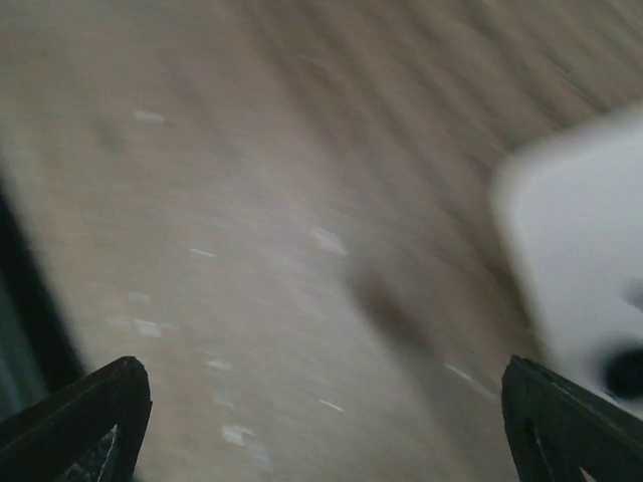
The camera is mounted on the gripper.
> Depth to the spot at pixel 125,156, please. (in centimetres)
18.6 cm
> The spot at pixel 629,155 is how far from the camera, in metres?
0.103 m
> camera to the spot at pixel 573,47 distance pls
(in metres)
0.107 m
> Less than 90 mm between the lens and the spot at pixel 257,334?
no
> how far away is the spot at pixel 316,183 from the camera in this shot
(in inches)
5.6 in
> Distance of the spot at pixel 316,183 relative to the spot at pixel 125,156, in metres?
0.103 m
